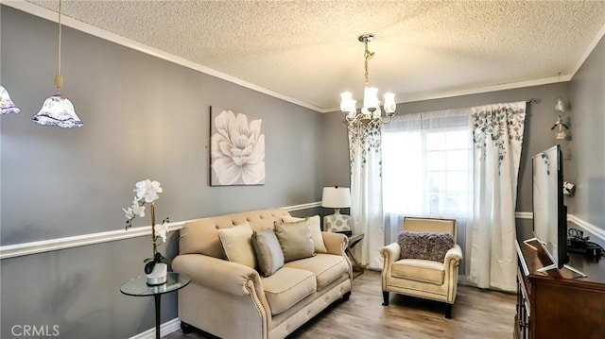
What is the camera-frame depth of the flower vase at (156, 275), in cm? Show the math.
Edge pixels: (156, 263), (156, 285)
Real size across the line of sight ~ 15.4 cm
Apparent size = 285 - 263 = 22 px
Focal length ~ 310 px
Depth = focal length * real size / apparent size = 310 * 15.4 / 22 = 217.0 cm
